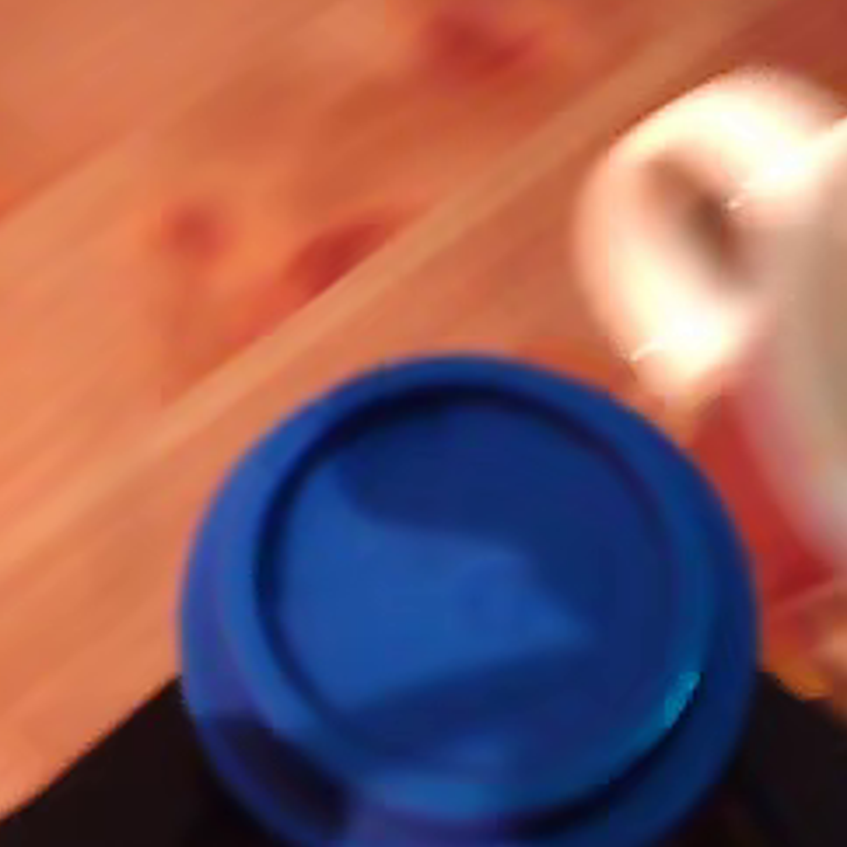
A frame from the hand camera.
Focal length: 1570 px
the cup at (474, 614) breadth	3.4 centimeters
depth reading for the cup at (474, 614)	9.6 centimeters
